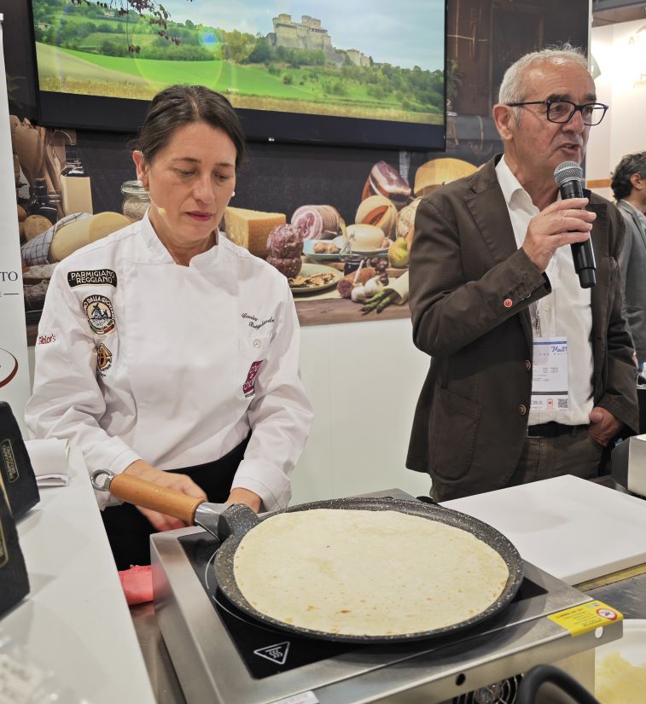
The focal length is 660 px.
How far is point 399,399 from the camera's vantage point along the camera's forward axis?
11.5ft

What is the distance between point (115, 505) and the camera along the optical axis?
5.02 feet

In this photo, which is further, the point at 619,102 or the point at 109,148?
the point at 619,102

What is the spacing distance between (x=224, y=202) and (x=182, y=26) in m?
1.56

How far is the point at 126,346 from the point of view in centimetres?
155

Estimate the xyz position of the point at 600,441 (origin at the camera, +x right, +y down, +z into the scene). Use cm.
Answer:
(77, 25, 185)

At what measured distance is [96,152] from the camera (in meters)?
2.65

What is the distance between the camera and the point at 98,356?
154 cm

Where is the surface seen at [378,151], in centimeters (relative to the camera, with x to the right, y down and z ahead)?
(28, -101, 332)

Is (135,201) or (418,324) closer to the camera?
(418,324)

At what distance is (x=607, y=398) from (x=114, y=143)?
81.9 inches

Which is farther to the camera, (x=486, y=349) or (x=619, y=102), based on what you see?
(x=619, y=102)

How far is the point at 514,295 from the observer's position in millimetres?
1618

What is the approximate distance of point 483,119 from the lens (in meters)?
3.58

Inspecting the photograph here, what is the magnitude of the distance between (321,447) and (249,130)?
1529mm

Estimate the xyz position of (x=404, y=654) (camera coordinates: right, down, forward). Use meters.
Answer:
(0.08, 0.29, 0.64)

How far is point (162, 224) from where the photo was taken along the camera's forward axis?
1.63 m

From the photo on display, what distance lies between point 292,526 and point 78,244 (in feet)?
6.87

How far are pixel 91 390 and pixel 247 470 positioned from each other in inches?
15.8

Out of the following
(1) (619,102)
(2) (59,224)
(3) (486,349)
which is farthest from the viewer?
(1) (619,102)

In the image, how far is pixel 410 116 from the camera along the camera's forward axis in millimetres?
3328

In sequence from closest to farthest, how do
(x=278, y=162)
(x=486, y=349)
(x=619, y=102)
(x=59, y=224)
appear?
(x=486, y=349), (x=59, y=224), (x=278, y=162), (x=619, y=102)

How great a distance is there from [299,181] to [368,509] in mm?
2407
